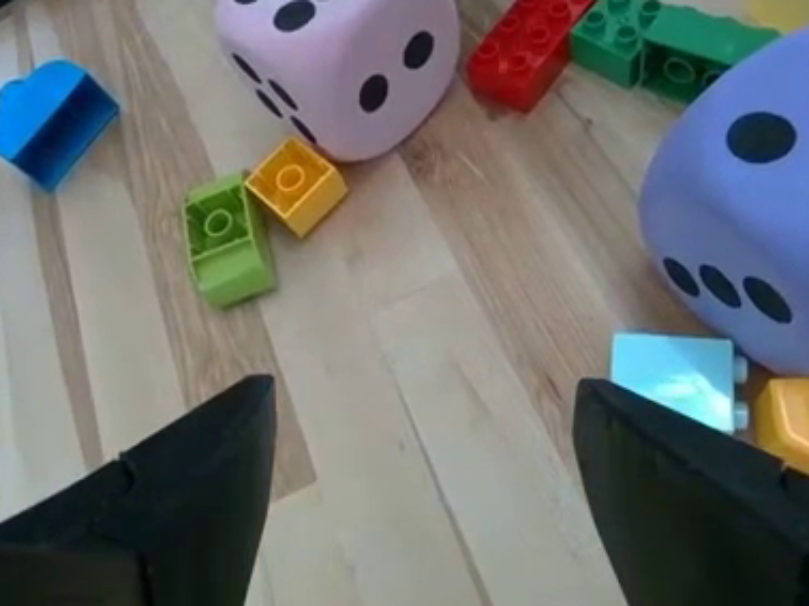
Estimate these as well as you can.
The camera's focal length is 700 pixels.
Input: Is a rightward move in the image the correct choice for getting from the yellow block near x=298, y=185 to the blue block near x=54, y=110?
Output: no
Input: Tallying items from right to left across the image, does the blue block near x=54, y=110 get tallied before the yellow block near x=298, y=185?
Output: no
